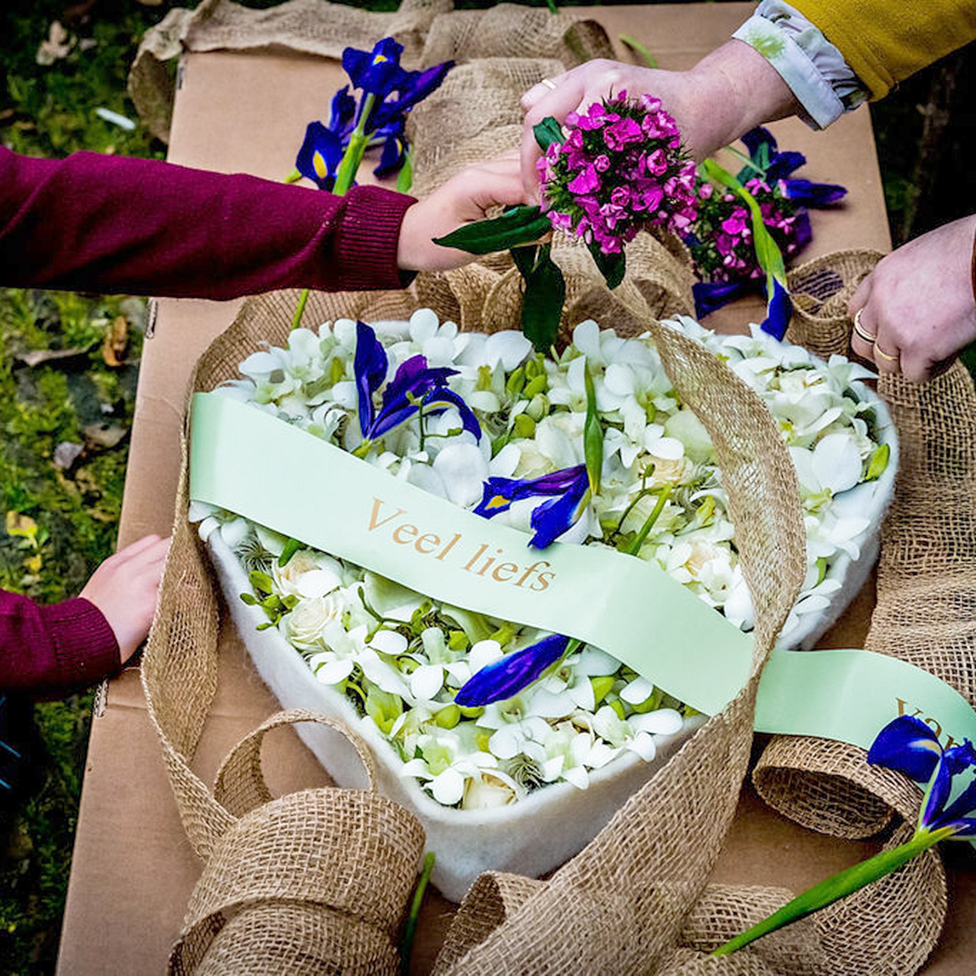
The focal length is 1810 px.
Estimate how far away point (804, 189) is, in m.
1.551
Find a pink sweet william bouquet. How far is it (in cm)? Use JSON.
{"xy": [591, 199], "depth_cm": 108.2}
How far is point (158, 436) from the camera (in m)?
1.415
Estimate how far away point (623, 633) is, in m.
1.173
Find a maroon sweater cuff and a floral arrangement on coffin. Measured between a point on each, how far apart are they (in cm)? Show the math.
Maroon sweater cuff: at (368, 241), depth ≈ 135.5 cm
Floral arrangement on coffin: at (547, 490), depth ≈ 123.7 cm
Difference in the image plane ≈ 22.8 cm
Depth difference = 135.5 - 123.7 = 11.8 cm
Total distance = sqrt(difference in the image plane^2 + depth difference^2) = sqrt(22.8^2 + 11.8^2) = 25.7 cm
